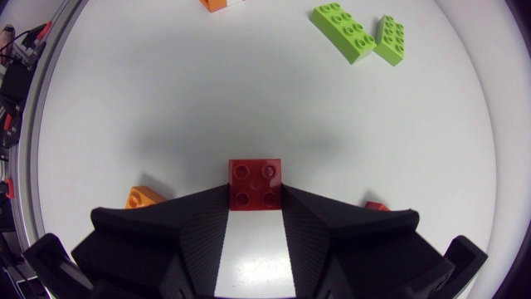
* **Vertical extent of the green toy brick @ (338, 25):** 2 cm.
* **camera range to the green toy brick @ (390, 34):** 14 cm.
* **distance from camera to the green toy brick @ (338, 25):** 14 cm.
